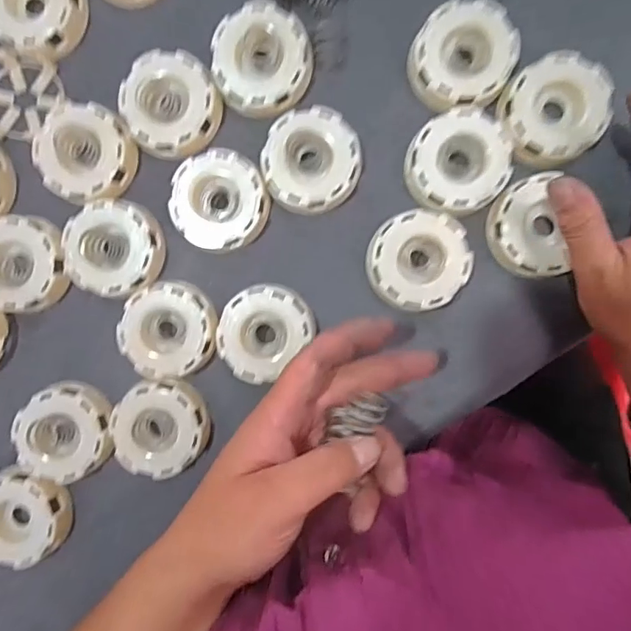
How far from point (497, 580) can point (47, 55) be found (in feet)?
1.36

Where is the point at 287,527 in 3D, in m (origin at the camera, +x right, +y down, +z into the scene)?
(-0.013, 0.098, 0.232)

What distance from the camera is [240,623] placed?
9.94 inches

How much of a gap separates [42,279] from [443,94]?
0.974 ft

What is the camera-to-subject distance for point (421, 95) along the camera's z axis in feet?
1.08

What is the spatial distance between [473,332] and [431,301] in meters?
0.04

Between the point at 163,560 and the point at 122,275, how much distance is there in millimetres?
180

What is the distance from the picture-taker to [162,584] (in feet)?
0.82

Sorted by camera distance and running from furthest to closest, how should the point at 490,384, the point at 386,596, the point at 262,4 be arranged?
1. the point at 490,384
2. the point at 262,4
3. the point at 386,596

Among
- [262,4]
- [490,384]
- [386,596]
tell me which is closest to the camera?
[386,596]

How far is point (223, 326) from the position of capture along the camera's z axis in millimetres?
335

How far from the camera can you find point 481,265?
0.34m

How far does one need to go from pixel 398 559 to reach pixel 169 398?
0.18 metres

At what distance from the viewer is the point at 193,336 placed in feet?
1.09

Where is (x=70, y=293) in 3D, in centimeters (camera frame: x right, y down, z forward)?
(-17.7, -1.6, 35.3)

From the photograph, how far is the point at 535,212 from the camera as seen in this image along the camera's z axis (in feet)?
1.08

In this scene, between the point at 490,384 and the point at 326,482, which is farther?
the point at 490,384

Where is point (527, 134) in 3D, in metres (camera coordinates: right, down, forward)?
(0.135, -0.116, 0.318)

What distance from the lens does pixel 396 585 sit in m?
0.23

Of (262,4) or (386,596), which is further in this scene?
(262,4)

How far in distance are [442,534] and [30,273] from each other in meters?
0.31

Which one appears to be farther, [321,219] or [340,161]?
[321,219]

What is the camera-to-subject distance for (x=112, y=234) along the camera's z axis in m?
0.33
